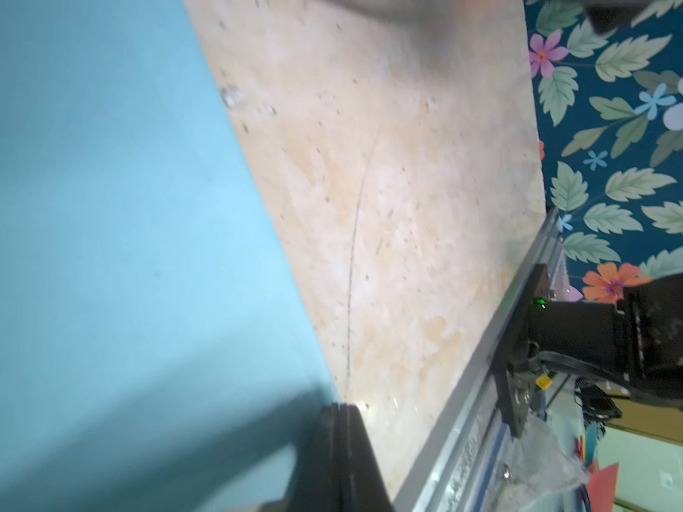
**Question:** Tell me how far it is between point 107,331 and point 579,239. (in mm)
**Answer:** 638

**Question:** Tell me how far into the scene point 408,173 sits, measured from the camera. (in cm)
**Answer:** 14.5

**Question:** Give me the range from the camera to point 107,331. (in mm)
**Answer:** 55

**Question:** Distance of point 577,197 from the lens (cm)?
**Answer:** 47.8

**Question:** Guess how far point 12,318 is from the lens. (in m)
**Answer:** 0.047

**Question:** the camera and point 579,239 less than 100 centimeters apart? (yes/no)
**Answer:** Yes.

